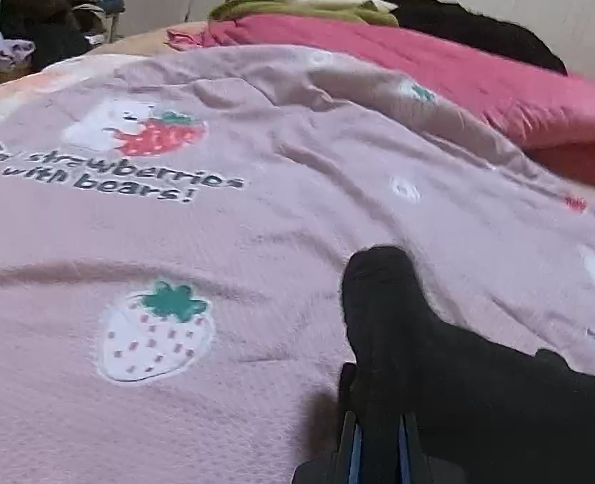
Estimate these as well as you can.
Give me the range from the camera to the spot at (530,146).
Answer: 69.7 cm from the camera.
Distance of the spot at (468,438) from the lens?
Answer: I'd say 12.4 cm.
What's the depth of the spot at (42,325) in this frame?
Answer: Roughly 20.6 cm from the viewpoint.
Find out if the spot at (497,282) is farther than 20 cm from the camera
(yes/no)
Answer: Yes
What's the distance to the spot at (213,269) from the camera position?
Answer: Close to 27.1 cm.
What's the camera depth reading for the spot at (305,164)?
Answer: About 41.4 cm from the camera.
What's the camera's distance to the spot at (324,354)?
Answer: Approximately 23.2 cm.
